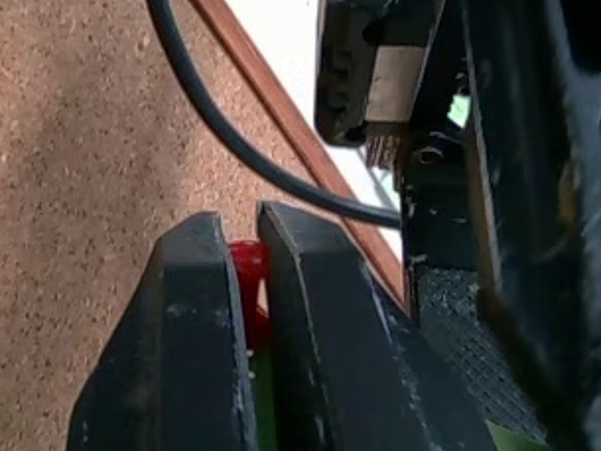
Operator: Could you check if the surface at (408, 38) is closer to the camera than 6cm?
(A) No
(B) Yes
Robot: A
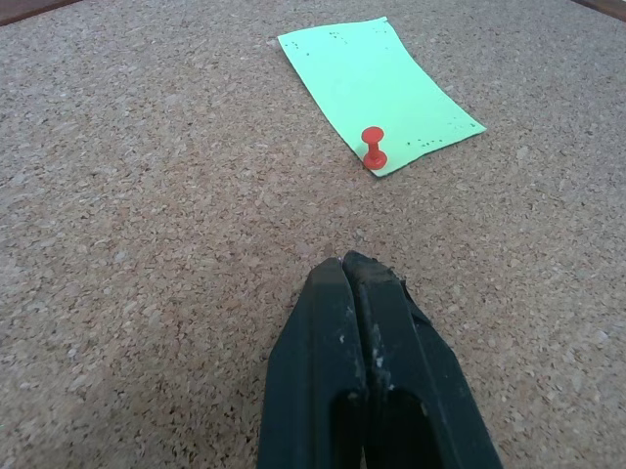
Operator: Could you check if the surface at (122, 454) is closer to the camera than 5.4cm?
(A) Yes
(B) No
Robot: B
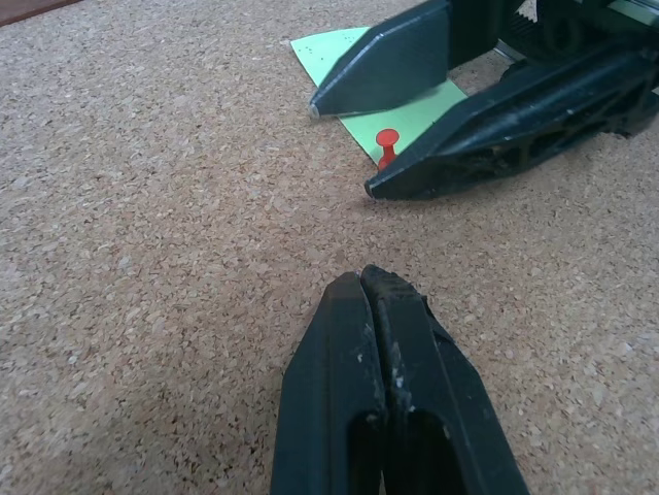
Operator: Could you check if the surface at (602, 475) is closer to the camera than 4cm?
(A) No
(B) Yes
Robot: A
